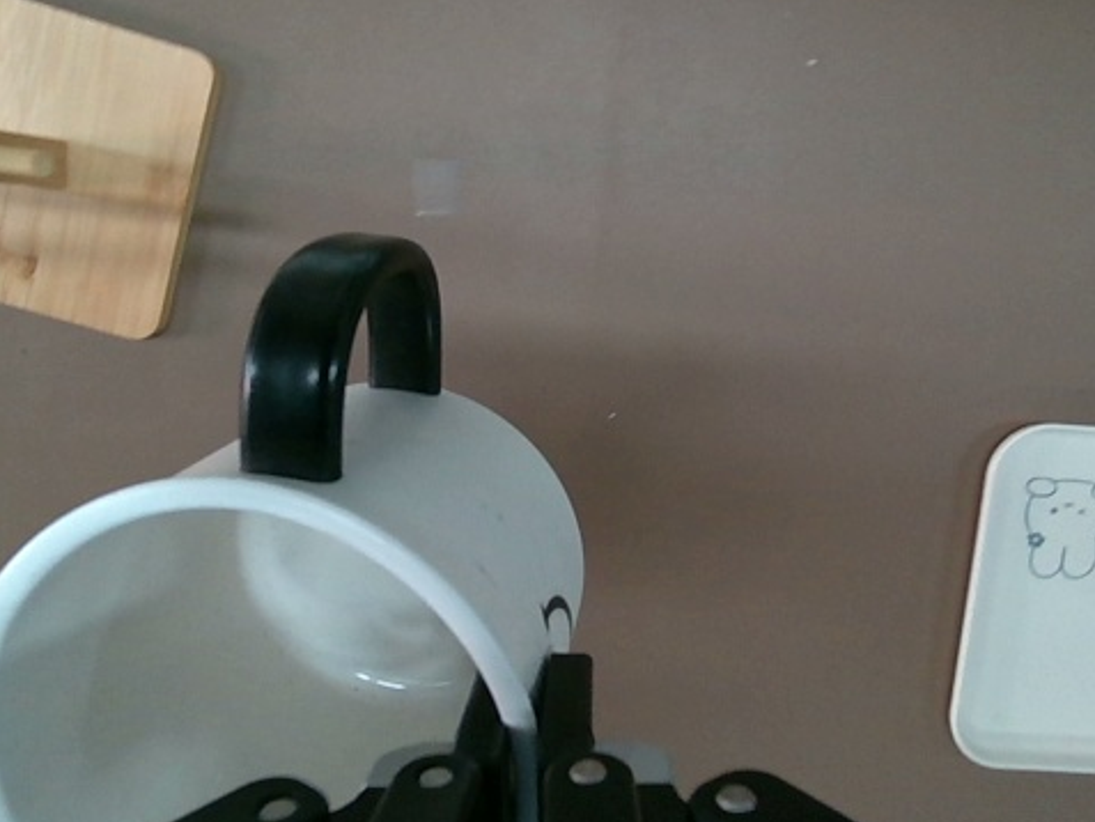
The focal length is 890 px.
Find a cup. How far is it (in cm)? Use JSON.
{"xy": [255, 614], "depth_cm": 19.7}
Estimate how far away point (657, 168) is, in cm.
49.0
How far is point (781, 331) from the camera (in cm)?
50.7
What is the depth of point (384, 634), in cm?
21.4
